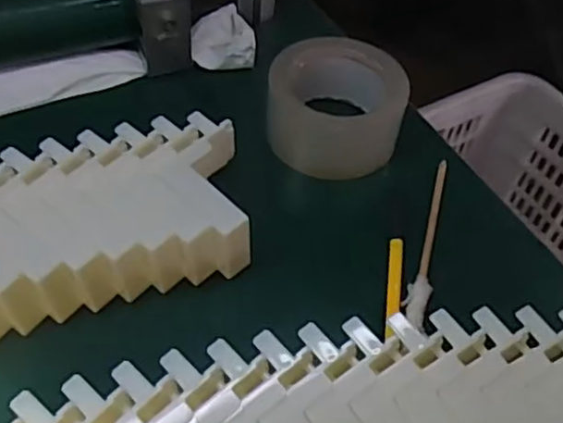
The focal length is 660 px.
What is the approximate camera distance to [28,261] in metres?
0.408

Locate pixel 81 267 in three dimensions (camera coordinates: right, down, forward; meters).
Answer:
(-0.122, 0.034, 0.406)

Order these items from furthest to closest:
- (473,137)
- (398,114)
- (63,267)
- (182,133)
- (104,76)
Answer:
(473,137)
(104,76)
(398,114)
(182,133)
(63,267)

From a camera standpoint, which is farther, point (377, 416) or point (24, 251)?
point (24, 251)

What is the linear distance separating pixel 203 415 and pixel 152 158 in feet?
0.620

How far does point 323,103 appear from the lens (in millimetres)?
585

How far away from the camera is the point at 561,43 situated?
6.750 ft

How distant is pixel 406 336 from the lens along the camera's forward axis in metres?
0.385

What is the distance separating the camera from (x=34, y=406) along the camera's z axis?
0.341m

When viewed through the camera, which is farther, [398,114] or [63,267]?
[398,114]

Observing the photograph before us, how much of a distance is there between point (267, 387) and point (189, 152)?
18.1 cm

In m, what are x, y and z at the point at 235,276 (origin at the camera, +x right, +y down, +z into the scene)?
(-0.033, 0.046, 0.469)

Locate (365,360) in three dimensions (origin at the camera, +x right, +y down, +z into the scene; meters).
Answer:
(0.047, 0.082, 0.369)

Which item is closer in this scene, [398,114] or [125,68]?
[398,114]

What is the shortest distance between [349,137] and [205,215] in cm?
15.1

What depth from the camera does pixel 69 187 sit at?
1.455 ft

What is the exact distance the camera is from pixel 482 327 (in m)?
0.386

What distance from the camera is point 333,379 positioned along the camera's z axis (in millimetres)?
363

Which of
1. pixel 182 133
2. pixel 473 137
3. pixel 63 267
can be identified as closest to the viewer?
pixel 63 267

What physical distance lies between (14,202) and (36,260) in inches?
1.88

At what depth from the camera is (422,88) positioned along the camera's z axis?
1844 millimetres

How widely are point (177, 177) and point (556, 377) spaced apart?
10.39 inches

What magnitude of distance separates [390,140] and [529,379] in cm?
23.3
